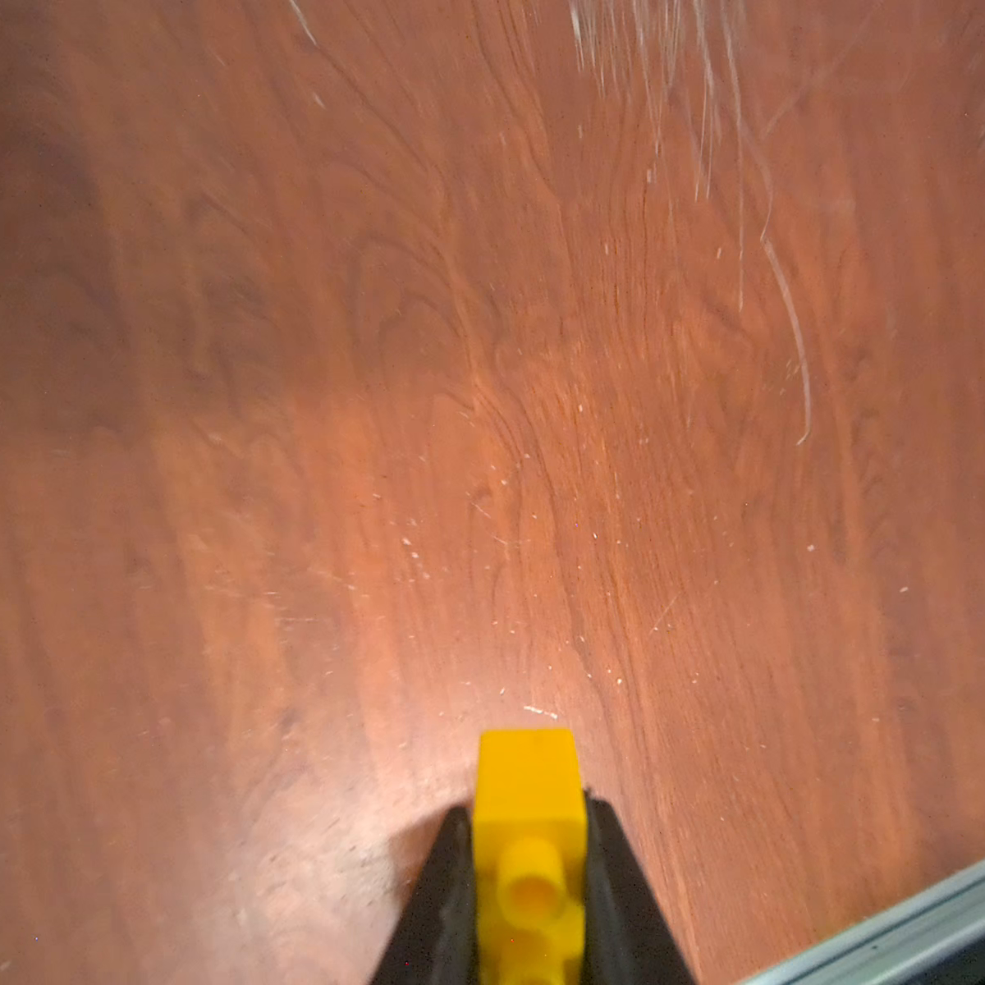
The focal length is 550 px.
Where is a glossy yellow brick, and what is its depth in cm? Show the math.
Position in the image: (525, 836)
Endpoints: (474, 856), (586, 856)
Size in the image = 586 − 474 = 112 px
True size ≈ 1.5 cm
Depth = focal length × true size / size in the image = 550 × 1.5 / 112 = 7.4 cm
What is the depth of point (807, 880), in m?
0.321
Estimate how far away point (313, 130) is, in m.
0.260
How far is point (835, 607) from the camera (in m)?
0.326
